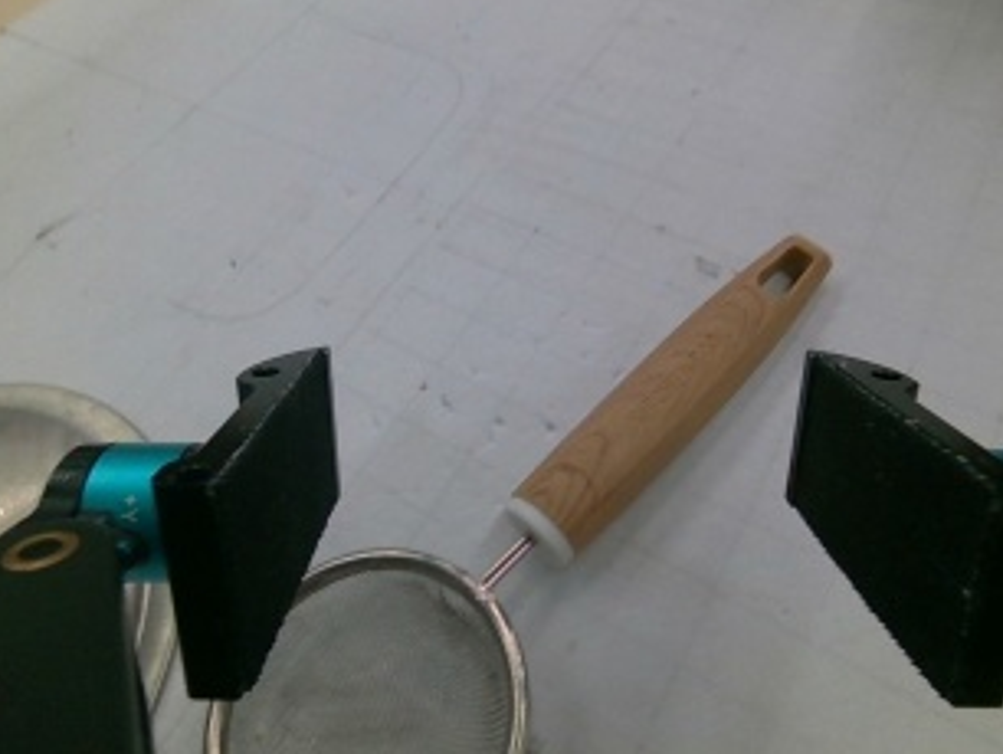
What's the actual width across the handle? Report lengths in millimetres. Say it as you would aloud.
Twenty-three millimetres
